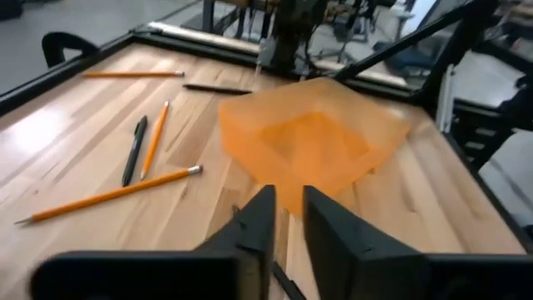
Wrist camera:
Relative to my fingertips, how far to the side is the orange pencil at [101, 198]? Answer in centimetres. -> 19.6 cm to the left.
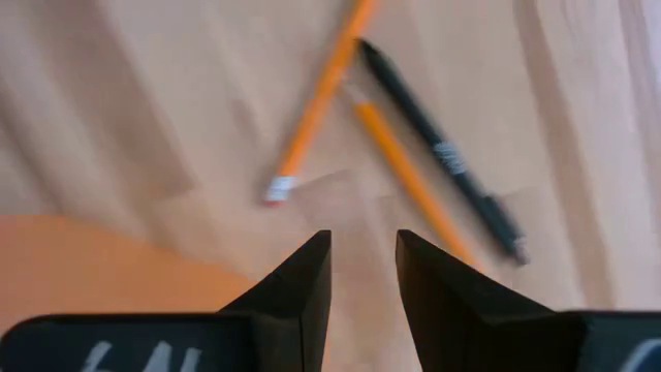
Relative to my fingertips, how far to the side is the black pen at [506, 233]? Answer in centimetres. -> 8.1 cm to the right.
